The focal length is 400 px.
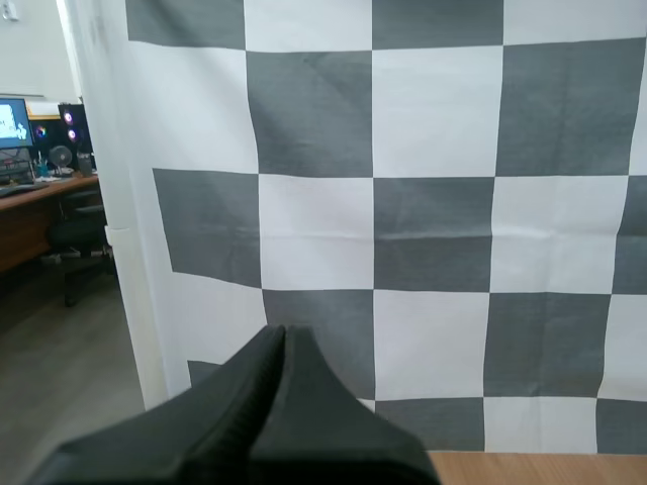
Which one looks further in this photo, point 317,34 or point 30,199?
point 30,199

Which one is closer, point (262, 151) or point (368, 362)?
point (262, 151)

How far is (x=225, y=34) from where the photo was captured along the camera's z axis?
489 mm

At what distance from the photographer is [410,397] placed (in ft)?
1.831

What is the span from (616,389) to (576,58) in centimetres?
43.4

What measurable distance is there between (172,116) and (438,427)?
22.29 inches

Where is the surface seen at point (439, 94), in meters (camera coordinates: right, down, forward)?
(0.134, -0.182, 0.484)

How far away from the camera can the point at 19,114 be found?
323.8cm

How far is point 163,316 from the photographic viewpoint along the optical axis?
61.6 cm

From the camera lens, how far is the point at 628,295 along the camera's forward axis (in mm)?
504

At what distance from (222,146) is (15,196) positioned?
9.454 feet

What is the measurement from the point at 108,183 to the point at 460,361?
1.802 feet

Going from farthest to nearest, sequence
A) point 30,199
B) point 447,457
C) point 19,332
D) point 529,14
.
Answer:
point 30,199 > point 19,332 > point 447,457 > point 529,14

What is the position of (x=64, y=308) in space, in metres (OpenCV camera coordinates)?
(-1.777, 0.447, 2.596)

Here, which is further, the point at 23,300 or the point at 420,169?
the point at 23,300

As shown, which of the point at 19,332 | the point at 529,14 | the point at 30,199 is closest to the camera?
the point at 529,14

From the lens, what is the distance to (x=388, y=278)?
1.766ft

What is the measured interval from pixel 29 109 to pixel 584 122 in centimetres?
452.3

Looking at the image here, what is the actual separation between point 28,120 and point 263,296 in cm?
387.8

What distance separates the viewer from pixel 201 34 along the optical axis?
0.490 m

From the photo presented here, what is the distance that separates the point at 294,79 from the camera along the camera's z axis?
49.6 cm

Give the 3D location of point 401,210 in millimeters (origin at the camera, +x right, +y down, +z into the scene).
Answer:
(94, -41, 519)

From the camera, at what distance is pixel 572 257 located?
1.661 feet
